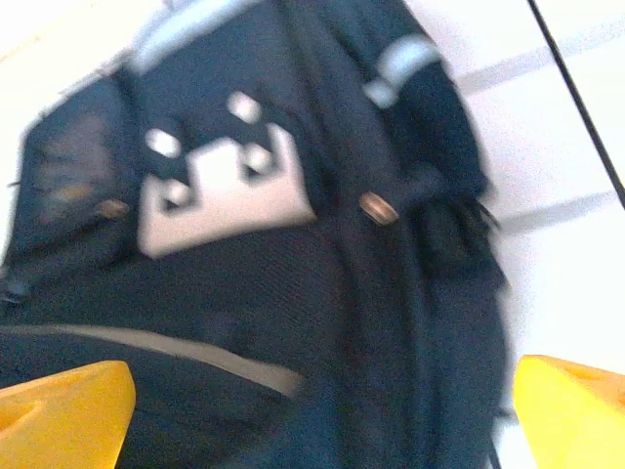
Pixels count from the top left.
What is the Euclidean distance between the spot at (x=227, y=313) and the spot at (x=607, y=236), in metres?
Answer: 0.206 metres
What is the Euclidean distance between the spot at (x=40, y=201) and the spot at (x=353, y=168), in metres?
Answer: 0.258 metres
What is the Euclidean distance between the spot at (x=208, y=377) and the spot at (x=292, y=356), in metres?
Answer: 0.045 metres
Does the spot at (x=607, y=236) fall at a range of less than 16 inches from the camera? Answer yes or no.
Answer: Yes
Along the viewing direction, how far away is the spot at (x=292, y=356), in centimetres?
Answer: 17.9 centimetres
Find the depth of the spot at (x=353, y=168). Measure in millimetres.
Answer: 201 millimetres
